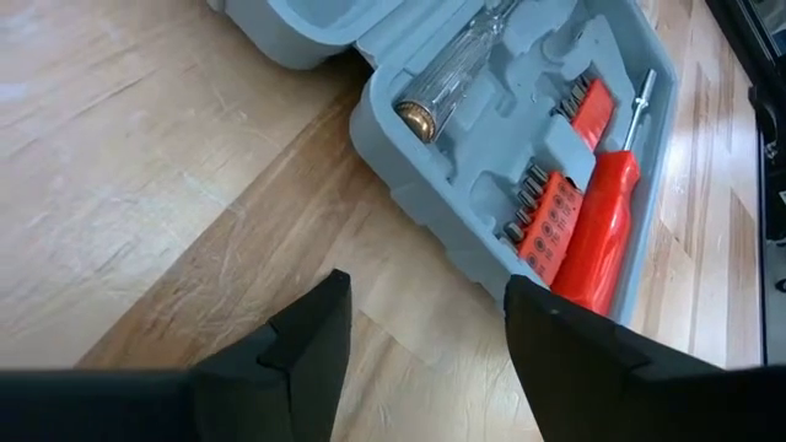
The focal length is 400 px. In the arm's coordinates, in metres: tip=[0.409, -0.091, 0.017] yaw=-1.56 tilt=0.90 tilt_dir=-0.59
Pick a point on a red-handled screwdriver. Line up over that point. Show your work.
Red-handled screwdriver: pixel (599, 233)
Going straight down, the gripper lands at: (406, 300)
Offset right in the image ≈ 0.072 m
Offset up in the image ≈ 0.027 m
Image right, in the arm's axes = (cos(yaw), sin(yaw)) = (cos(-1.56), sin(-1.56)) = (0.011, -1.000)
Image up, in the arm's axes = (-sin(yaw), cos(yaw)) = (1.000, 0.011)
Move = offset right × image right + offset up × image up = 0.072 × (0.011, -1.000) + 0.027 × (1.000, 0.011) = (0.028, -0.072) m
New position = tip + move = (0.409, -0.091) + (0.028, -0.072) = (0.437, -0.163) m
Length of the move = √(0.028² + (-0.072)²) = 0.077 m
Lined up before moving (within 0.02 m)? 0.077 ≥ 0.02, so no
